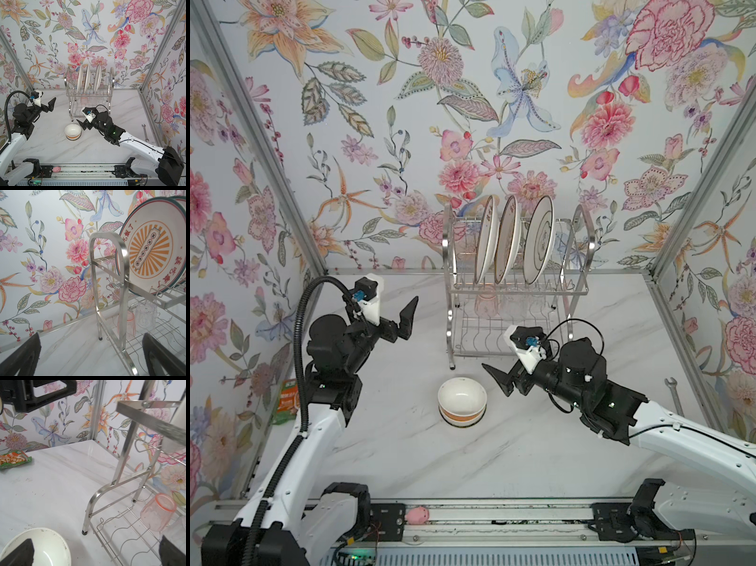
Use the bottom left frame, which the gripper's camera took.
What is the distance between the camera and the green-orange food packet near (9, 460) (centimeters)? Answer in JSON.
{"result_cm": 50.2}
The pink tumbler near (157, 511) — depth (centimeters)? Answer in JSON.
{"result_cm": 33.0}
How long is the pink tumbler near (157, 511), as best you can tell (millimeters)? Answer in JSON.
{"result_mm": 101}
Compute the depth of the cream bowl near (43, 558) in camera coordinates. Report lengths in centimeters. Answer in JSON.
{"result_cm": 26.7}
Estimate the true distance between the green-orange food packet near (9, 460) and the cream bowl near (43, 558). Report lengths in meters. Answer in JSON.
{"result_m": 0.389}
